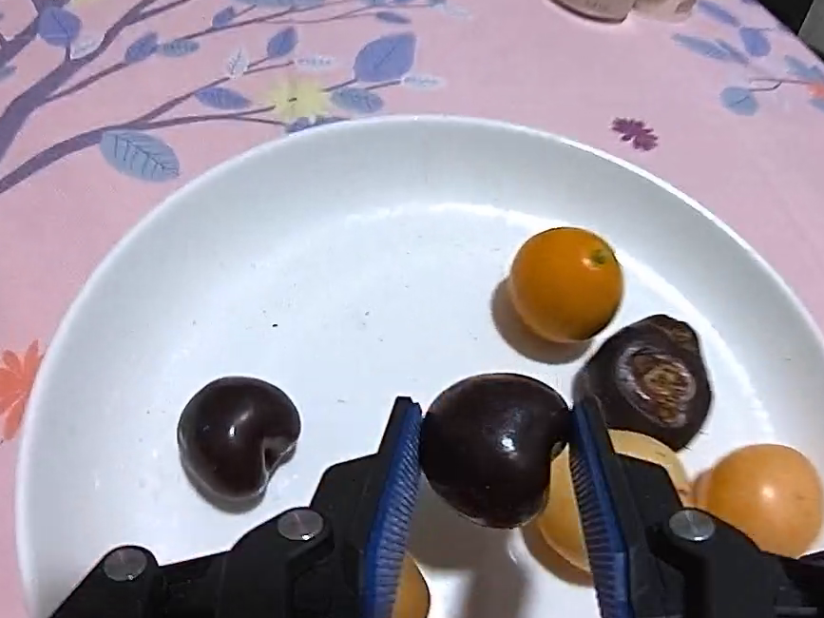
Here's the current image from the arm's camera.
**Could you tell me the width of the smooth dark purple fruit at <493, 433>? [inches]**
1.1 in

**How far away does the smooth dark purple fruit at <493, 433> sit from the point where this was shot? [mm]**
110 mm

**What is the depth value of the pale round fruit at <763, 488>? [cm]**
14.9 cm

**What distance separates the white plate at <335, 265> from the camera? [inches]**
7.5 in

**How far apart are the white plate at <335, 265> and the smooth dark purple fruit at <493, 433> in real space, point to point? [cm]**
10.0 cm

